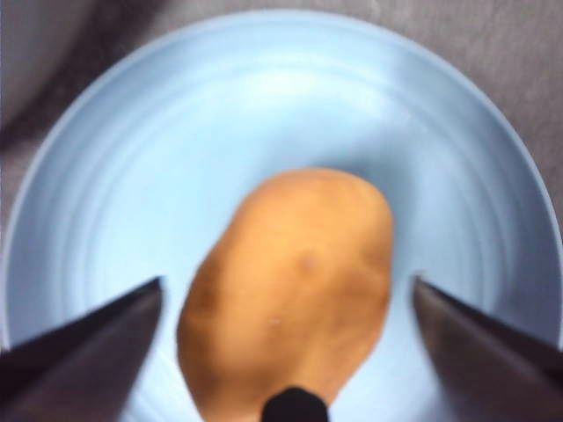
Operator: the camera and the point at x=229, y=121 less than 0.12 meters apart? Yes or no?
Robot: no
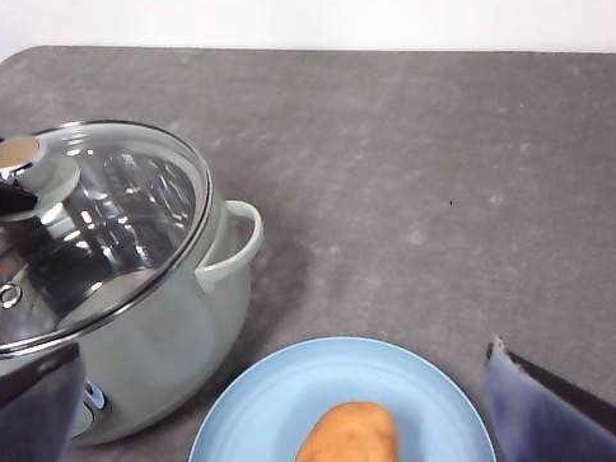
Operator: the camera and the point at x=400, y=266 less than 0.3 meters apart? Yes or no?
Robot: no
